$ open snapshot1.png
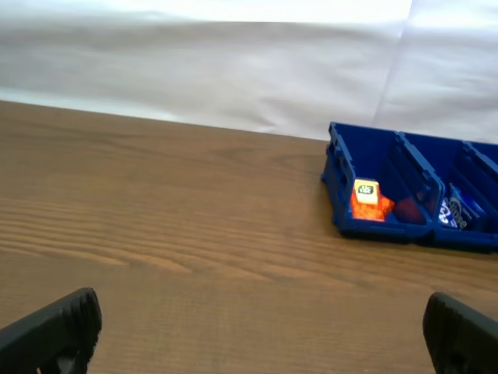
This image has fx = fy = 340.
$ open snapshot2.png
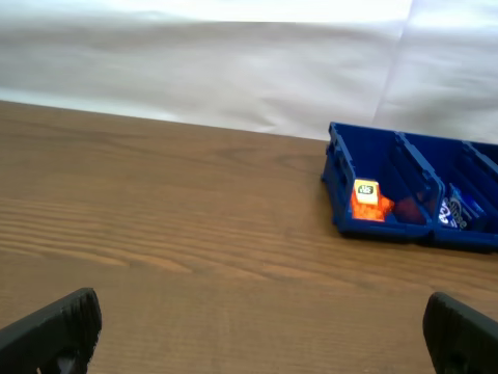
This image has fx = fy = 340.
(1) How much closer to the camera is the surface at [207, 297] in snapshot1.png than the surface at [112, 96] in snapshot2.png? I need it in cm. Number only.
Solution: 28.6
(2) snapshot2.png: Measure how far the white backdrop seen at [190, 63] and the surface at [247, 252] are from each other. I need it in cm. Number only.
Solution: 34.7
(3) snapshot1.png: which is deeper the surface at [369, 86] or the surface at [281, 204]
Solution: surface at [369, 86]
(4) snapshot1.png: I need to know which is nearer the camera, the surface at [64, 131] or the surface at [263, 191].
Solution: surface at [263, 191]
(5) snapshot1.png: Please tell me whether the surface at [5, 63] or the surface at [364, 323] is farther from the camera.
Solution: surface at [5, 63]
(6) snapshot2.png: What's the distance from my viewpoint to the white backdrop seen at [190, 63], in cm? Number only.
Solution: 55.0
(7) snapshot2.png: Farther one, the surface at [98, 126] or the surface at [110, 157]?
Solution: surface at [98, 126]
